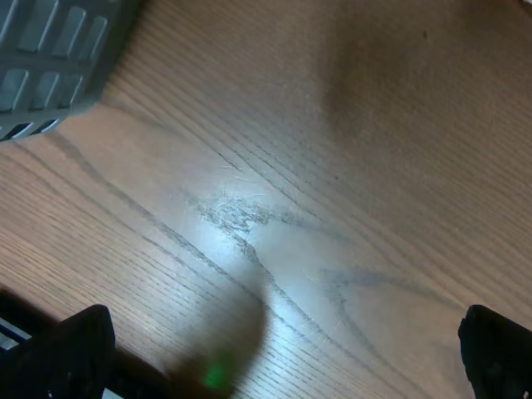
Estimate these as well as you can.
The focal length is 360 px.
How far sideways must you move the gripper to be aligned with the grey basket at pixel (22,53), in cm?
To be in line with the grey basket, the fingertips should slide 11.4cm left.

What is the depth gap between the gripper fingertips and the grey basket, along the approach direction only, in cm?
In the gripper's forward direction, the gap from the tips to the grey basket measures 9.9cm.

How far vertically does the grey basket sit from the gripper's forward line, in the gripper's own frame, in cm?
In the wrist camera image, the vertical offset of the grey basket from the gripper's pointing line is 6.1cm up.

